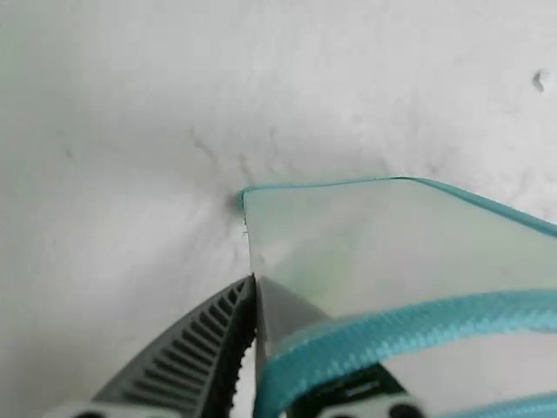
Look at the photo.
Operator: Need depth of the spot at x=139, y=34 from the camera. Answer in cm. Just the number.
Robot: 28.6
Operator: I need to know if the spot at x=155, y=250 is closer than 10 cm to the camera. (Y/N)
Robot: N
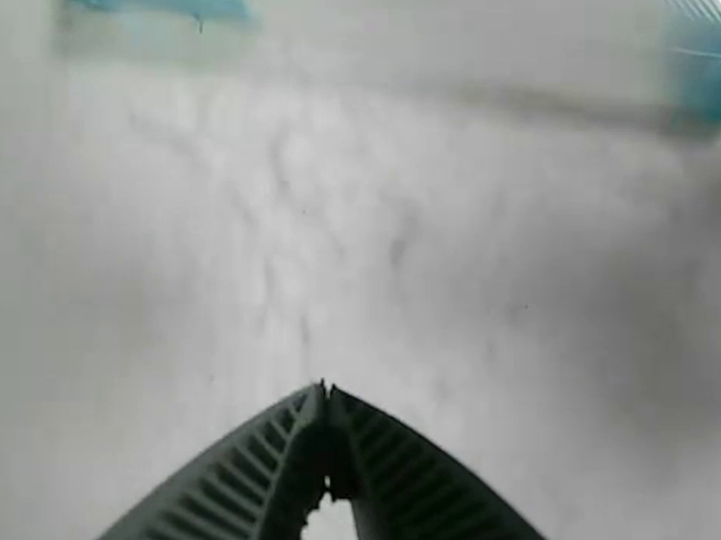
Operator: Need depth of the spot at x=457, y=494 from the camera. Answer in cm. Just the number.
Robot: 9.9
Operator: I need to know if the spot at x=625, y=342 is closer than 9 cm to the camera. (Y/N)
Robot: N
